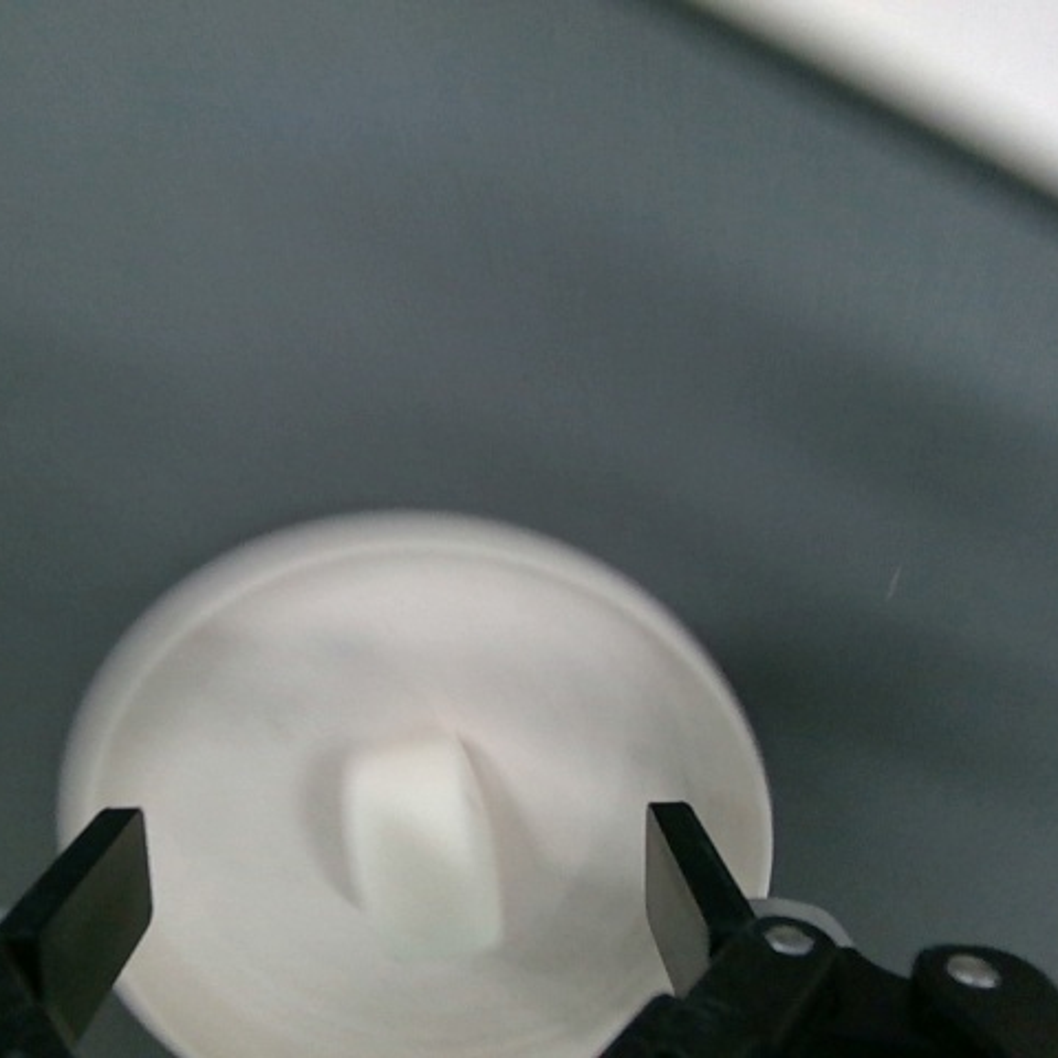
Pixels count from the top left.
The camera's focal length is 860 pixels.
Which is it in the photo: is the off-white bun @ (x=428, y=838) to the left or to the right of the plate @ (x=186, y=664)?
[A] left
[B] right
B

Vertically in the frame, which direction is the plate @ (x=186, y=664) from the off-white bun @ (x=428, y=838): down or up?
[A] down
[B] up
B

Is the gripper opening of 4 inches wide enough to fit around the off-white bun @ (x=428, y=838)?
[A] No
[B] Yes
B

